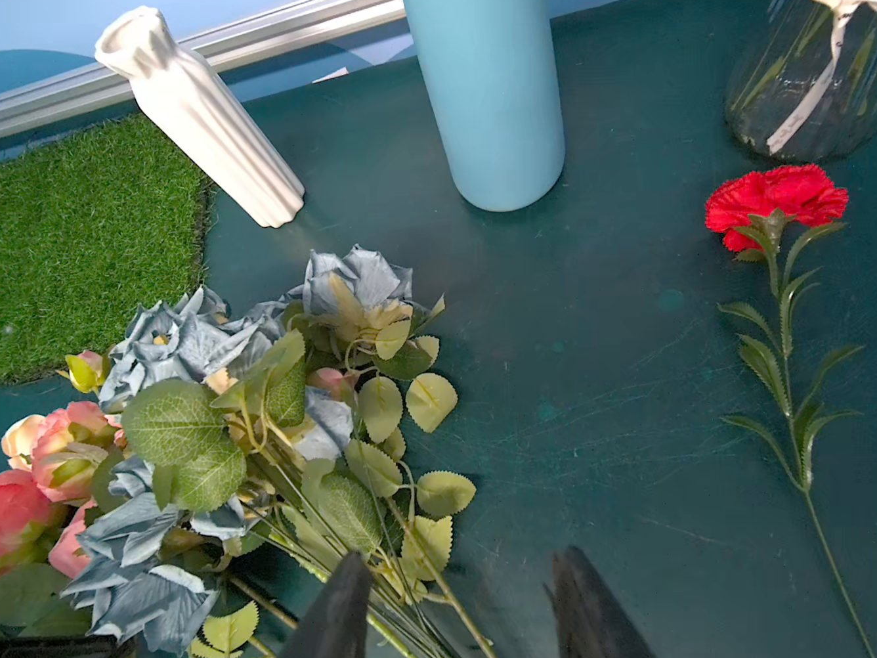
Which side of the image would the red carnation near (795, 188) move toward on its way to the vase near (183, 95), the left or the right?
left
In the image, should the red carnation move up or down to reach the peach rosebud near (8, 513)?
down
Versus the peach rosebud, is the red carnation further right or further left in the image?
right
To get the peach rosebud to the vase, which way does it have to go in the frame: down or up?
up
